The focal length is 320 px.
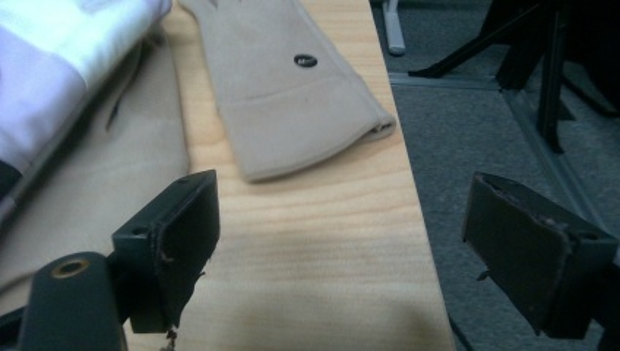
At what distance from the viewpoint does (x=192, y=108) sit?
19.6 centimetres

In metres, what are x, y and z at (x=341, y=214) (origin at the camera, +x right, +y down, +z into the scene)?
(0.015, 0.018, 0.147)

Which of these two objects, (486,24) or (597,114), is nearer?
(597,114)

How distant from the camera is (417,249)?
0.136m

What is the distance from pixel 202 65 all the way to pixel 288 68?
0.063m

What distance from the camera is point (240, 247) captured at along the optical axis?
0.445 ft

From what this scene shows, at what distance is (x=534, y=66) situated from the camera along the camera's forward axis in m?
1.114

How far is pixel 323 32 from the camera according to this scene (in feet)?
0.836

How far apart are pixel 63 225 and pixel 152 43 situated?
5.81 inches

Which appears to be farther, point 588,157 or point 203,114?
point 588,157

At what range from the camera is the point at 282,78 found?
21.9 centimetres

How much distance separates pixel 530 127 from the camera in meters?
1.094

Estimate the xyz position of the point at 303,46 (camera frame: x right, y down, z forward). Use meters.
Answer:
(-0.005, -0.098, 0.241)

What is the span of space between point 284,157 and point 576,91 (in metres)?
1.460

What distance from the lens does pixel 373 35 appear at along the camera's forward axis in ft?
0.850

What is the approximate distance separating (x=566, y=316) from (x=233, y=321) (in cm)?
9.8

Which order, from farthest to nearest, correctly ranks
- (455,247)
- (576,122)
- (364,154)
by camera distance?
(576,122)
(455,247)
(364,154)

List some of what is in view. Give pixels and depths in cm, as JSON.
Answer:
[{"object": "tan glove", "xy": [293, 94], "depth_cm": 20.7}]
